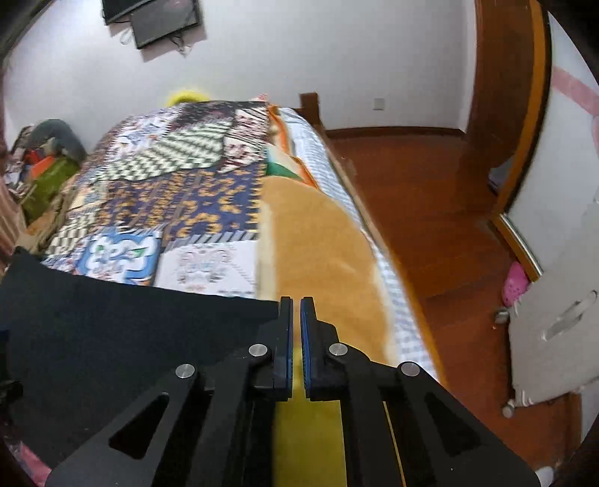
what's the real distance pixel x=414, y=195 to pixel x=172, y=88
(in centimetres) Tell me briefly. -> The 3D distance between pixel x=414, y=195 and pixel x=172, y=88 comes to 148.7 centimeters.
How far is pixel x=414, y=195 from where the picture was taken, in centimetres? Tell me briefly. -> Pixel x=414, y=195 lies at roughly 99.4 centimeters from the camera.
Nearer to camera: pixel x=378, y=339, or pixel x=172, y=88? Use a full sentence. -> When pixel x=378, y=339 and pixel x=172, y=88 are compared by distance to the camera, the closer is pixel x=378, y=339.
Let me know the depth of pixel x=220, y=385. (in centimetres) Use a full sentence. -> The estimated depth of pixel x=220, y=385 from the camera is 6.0 centimeters.
